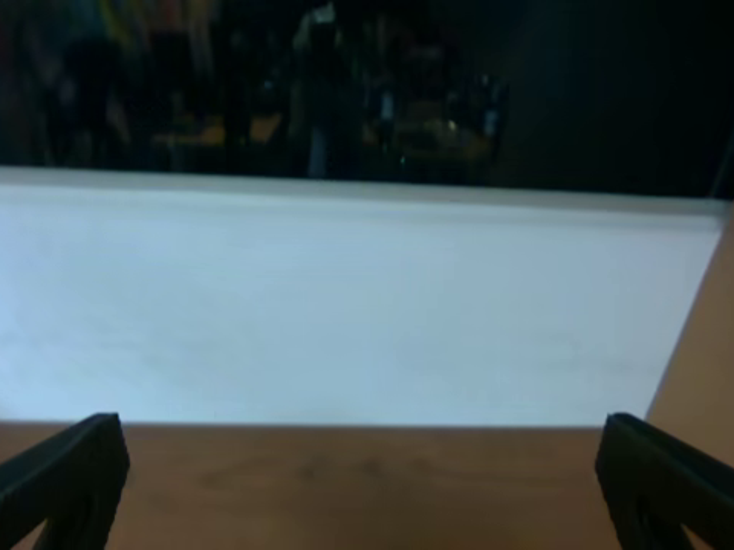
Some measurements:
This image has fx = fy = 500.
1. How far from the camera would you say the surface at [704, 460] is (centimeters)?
7.3cm
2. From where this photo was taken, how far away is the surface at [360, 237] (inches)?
25.2in
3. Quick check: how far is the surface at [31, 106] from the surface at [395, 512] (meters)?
0.686m
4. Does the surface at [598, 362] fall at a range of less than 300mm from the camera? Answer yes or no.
no
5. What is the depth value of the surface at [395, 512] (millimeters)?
650mm
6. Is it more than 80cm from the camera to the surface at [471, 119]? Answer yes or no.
no
